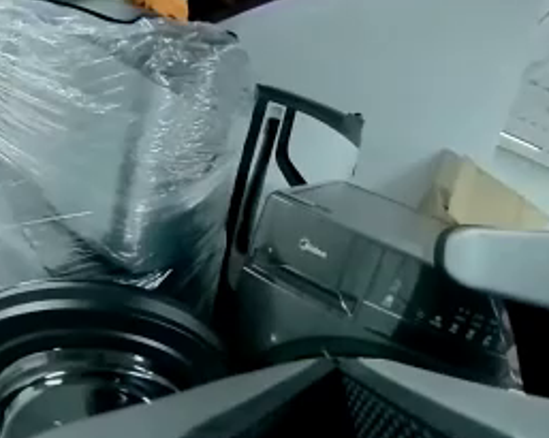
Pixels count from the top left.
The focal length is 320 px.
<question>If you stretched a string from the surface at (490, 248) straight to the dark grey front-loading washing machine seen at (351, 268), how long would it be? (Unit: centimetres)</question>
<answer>approximately 38.3 cm</answer>
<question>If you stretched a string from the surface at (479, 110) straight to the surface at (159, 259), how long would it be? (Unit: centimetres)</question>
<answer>approximately 168.0 cm</answer>
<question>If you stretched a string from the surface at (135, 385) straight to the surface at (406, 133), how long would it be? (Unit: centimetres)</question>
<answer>approximately 156.8 cm</answer>
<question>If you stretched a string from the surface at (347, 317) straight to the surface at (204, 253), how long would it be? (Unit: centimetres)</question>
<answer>approximately 37.0 cm</answer>
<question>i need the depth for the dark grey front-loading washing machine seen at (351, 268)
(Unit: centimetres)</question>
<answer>approximately 47.3 cm</answer>
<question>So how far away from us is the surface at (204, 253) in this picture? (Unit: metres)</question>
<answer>approximately 0.725 m</answer>
